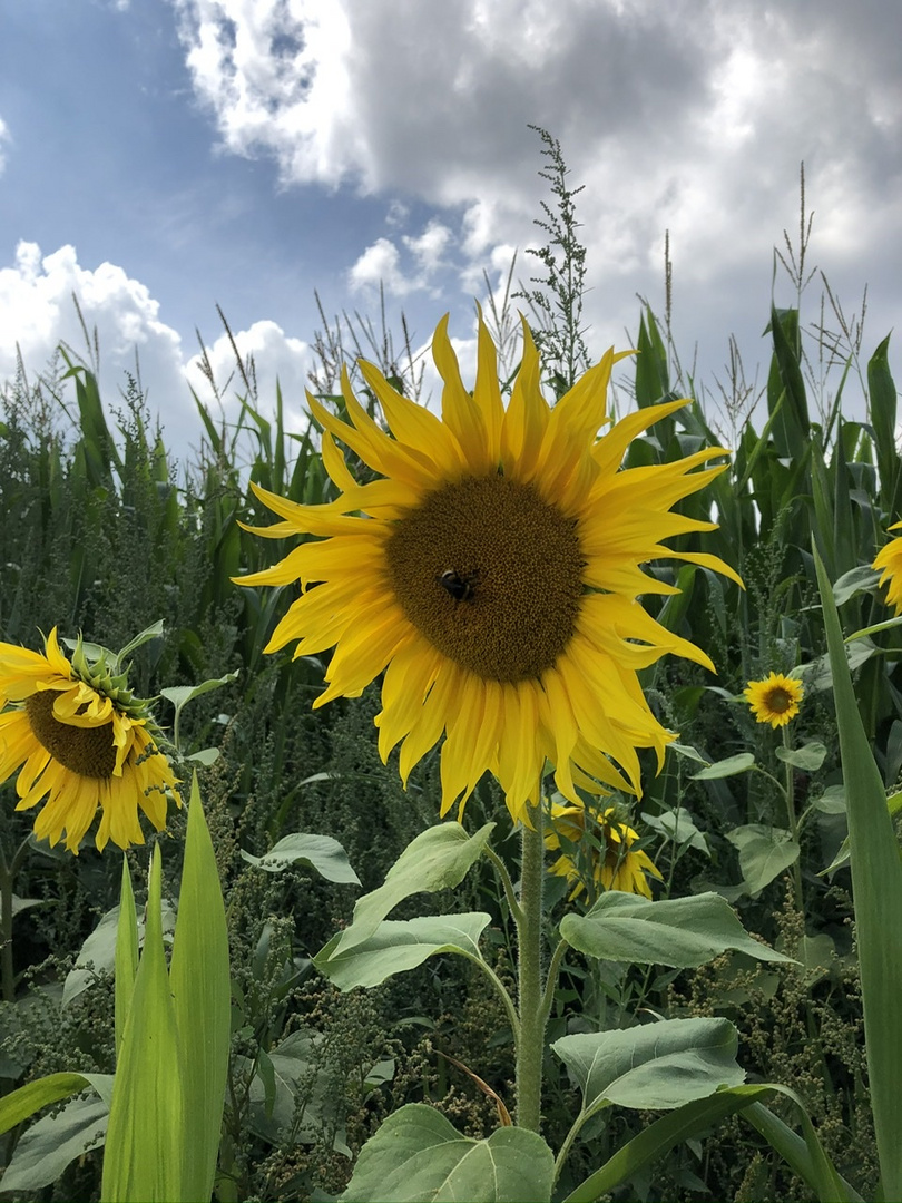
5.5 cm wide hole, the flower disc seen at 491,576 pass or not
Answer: No
